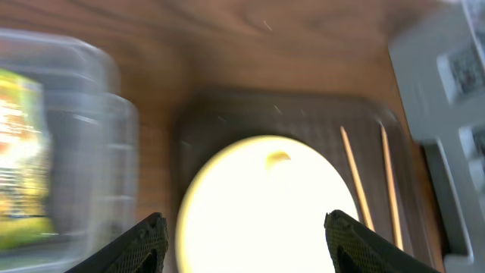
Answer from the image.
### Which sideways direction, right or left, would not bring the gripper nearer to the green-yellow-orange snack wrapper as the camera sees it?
right

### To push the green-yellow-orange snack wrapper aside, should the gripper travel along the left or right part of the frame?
left

